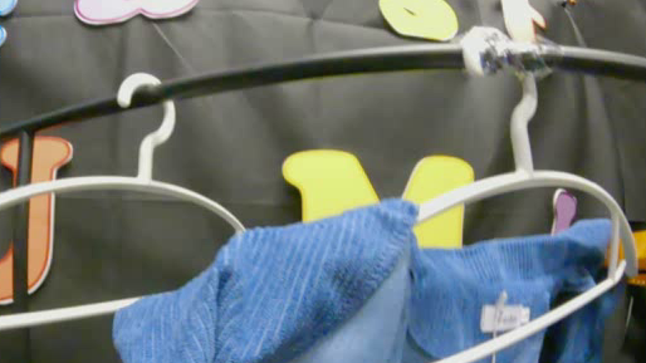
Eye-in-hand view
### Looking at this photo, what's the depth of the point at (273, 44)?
639 millimetres

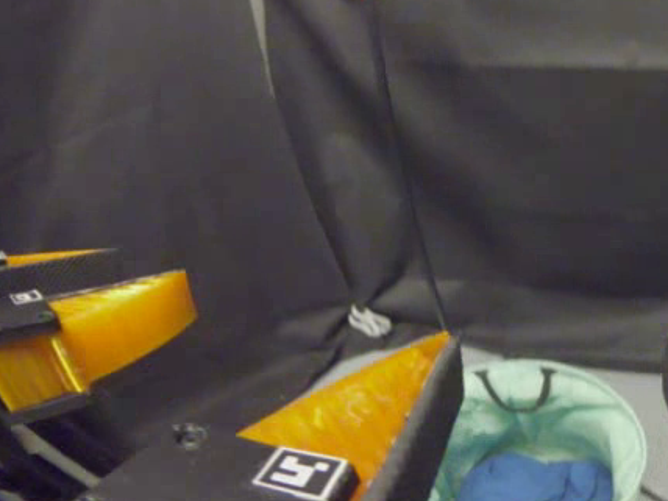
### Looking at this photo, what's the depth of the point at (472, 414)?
721 millimetres

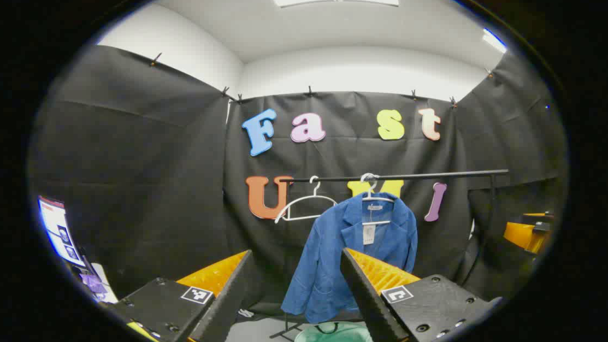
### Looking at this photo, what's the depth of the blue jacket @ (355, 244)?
485 millimetres

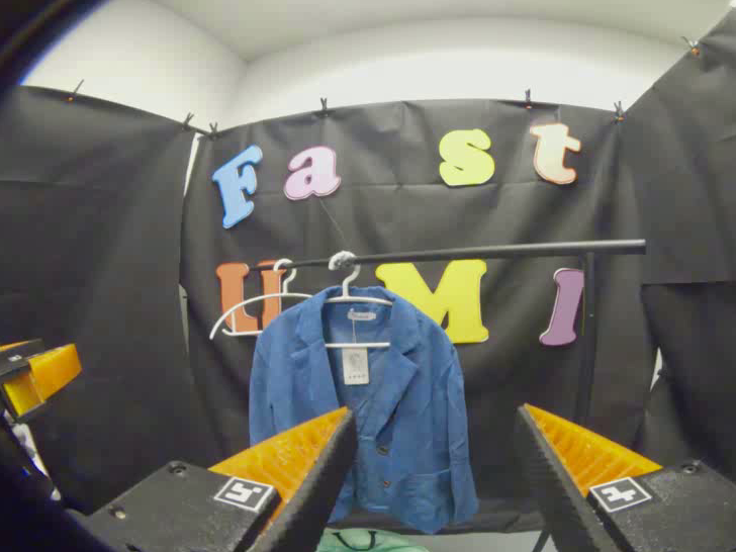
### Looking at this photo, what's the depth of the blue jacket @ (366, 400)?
615 millimetres

